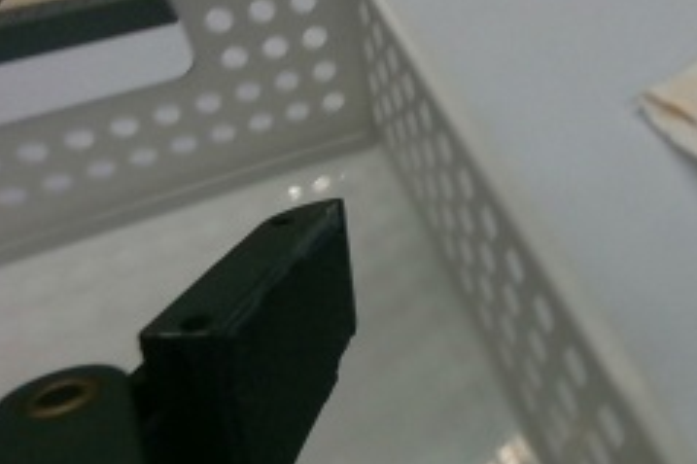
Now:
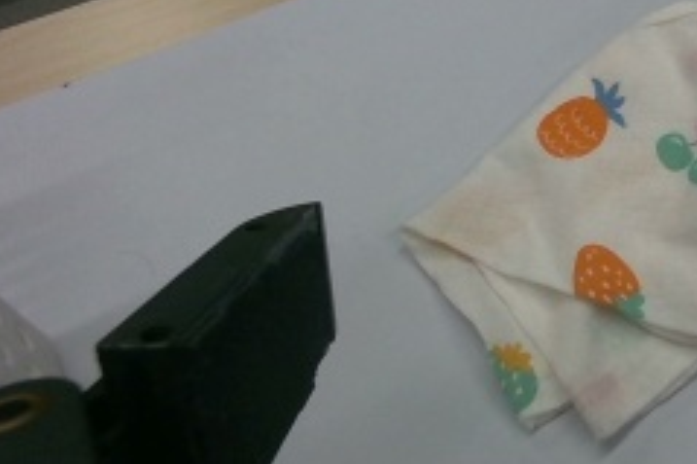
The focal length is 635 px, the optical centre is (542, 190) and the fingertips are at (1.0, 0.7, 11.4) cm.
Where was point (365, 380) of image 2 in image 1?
[617, 189]
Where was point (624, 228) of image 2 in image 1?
out of view
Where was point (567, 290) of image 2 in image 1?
out of view
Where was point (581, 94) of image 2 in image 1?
out of view
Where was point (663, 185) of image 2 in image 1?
out of view
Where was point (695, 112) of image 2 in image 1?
out of view
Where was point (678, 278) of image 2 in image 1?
out of view
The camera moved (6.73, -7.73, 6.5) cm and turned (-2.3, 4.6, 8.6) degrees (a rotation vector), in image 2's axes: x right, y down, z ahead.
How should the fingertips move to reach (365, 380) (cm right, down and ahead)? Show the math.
In image 1: (617, 189)
Lens distortion: small
Without the rotation = (617, 189) rotated by (2.3, -4.6, -8.6) degrees = (563, 156)
Parallax in y = 156 - 380 = -224 px
Pixels from centre = 156 - 190 = -34 px
Depth = (focal length · move down - pixels from centre · move ahead) / parallax = (635 · (-7.73) - (-34) · 6.5) / (-224) = (-4908.55 - (-221)) / (-224) = -4687.55 / (-224) = 20.9 cm
Right of the camera = (x - centre x) · depth / focal length = (365 - 542) · 20.9 / 635 = -5.8 cm
Down from the camera = (y - centre y) · depth / focal length = (380 - 190) · 20.9 / 635 = 6.3 cm
Offset = (right, down, depth) - fingertips = (-5.8, 6.3, 20.9) - (1.0, 0.7, 11.4) = (-6.8, 5.6, 9.5) cm
If I closed now, would that point be between the fingertips? no
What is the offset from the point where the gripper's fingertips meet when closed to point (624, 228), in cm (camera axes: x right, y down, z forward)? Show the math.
In image 1: out of view, so can't triangulate
Depth by eye ≈ 23.3 cm
Right of the camera = (x - centre x) · depth / focal length = (624 - 542) · 23.3 / 635 = 3.0 cm
Down from the camera = (y - centre y) · depth / focal length = (228 - 190) · 23.3 / 635 = 1.4 cm
Offset = (right, down, depth) - fingertips = (3.0, 1.4, 23.3) - (1.0, 0.7, 11.4) = (2.0, 0.7, 11.9) cm
If I closed now, would that point be between the fingertips? no
